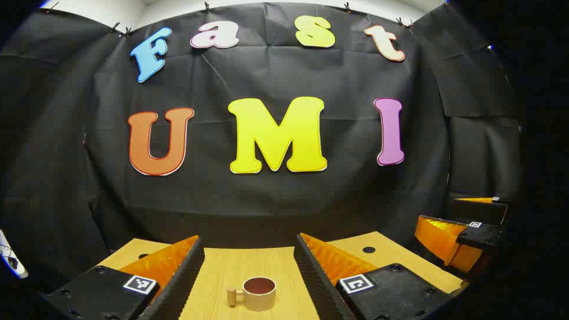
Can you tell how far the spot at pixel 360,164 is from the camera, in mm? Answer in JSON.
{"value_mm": 665}
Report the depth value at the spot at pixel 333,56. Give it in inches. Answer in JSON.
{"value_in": 26.6}
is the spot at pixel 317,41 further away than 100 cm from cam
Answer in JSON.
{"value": false}
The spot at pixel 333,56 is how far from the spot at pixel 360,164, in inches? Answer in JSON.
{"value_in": 20.5}
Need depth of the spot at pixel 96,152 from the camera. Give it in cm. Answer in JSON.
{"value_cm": 46.2}
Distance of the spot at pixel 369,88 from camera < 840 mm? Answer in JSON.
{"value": true}
